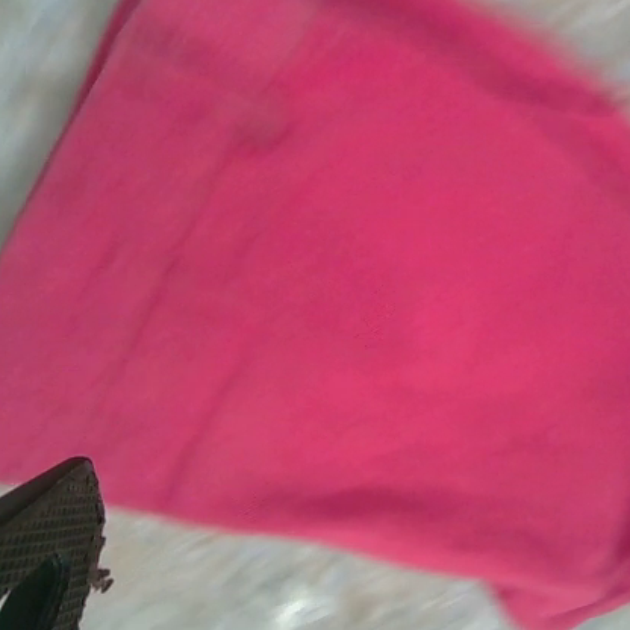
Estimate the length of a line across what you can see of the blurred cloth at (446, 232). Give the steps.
Actual size ≈ 24.1 cm
Edge pixels: (362, 553), (503, 17)
Size in the image = √((503 − 362)² + (553 − 17)²) = 554 px
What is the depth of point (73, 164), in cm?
16.0
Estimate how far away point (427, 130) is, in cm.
21.7
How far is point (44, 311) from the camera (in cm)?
17.0
